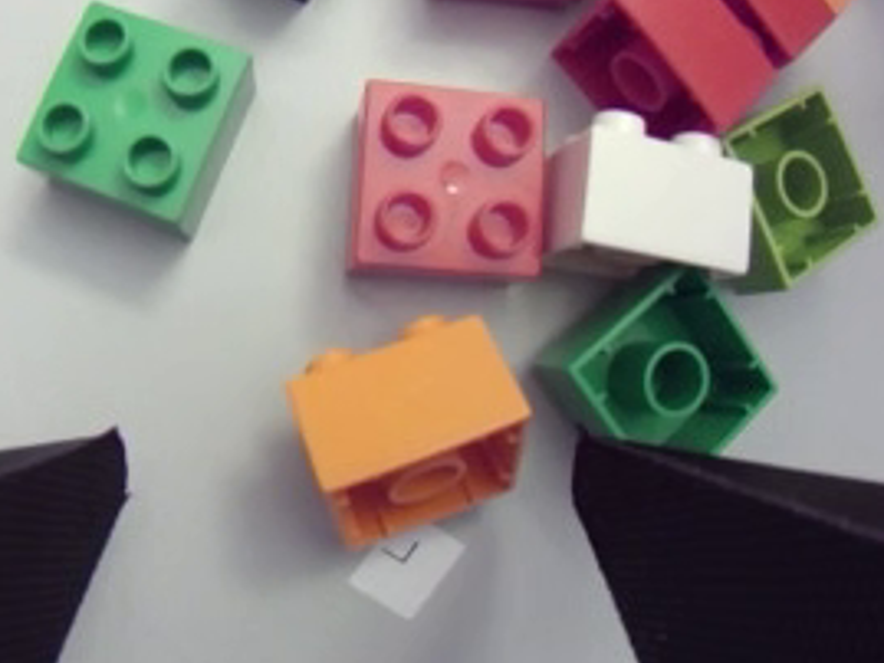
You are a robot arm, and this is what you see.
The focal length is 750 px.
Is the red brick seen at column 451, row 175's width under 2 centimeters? No.
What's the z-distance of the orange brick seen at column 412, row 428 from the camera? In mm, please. It's roughly 102 millimeters from the lens.
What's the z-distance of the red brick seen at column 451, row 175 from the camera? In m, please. Roughly 0.120 meters.
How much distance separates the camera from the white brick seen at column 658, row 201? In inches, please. 4.4 inches from the camera.
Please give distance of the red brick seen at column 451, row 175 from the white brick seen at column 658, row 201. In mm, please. Around 34 millimeters.
